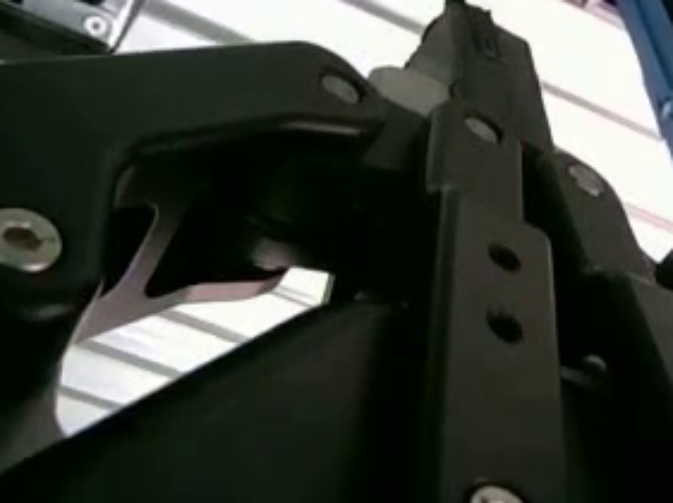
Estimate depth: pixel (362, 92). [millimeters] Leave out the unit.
116

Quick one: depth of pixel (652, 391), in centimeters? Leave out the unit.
8.7

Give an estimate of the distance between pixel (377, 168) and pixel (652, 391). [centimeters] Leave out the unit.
4.1

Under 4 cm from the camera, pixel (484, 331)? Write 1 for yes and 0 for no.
0

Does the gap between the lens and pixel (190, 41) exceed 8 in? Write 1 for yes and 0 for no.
1

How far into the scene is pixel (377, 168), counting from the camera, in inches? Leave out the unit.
4.4

